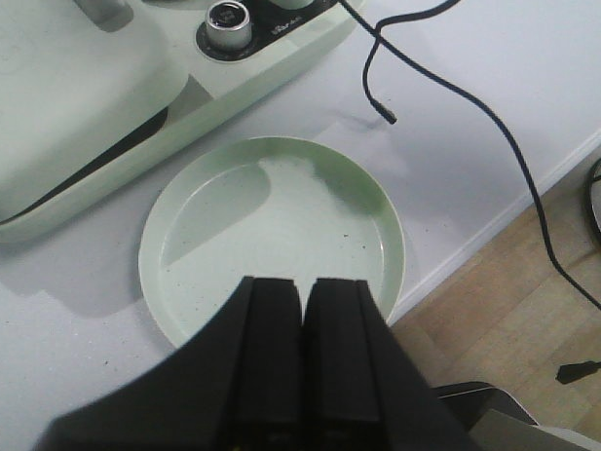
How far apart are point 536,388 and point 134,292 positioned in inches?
41.15

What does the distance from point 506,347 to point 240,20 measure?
1.040 meters

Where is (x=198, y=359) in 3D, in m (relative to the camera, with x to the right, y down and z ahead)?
(-0.017, 0.022, 0.080)

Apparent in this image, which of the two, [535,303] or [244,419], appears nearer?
[244,419]

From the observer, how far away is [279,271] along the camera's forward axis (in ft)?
1.129

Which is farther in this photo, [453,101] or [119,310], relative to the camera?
[453,101]

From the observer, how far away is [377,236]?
0.357 metres

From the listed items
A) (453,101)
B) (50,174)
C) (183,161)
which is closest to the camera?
(50,174)

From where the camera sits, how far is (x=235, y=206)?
14.27 inches

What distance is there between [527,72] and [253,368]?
1.486 ft

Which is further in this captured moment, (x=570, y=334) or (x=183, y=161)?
(x=570, y=334)

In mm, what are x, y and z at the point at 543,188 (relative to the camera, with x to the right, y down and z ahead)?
(199, -30, 391)

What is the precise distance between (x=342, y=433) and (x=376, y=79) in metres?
0.398

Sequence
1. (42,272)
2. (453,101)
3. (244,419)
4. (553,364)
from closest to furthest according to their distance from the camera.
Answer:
(244,419) < (42,272) < (453,101) < (553,364)

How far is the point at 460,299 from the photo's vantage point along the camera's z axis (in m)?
1.181

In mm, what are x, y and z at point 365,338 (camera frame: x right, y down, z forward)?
(12, 21, 90)

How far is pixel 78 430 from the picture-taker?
0.064 meters

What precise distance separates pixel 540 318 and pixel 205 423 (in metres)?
1.266

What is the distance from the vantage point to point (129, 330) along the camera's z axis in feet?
1.070

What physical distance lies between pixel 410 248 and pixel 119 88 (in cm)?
22.8

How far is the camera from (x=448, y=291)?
1.189m

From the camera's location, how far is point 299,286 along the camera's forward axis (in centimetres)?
34.0

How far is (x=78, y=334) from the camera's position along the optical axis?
0.324 metres
